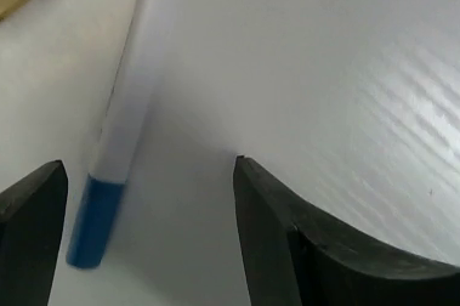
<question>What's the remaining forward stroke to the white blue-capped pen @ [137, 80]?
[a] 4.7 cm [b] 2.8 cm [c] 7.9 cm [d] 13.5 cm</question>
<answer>[b]</answer>
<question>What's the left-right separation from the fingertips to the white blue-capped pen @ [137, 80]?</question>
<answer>left by 0.4 cm</answer>
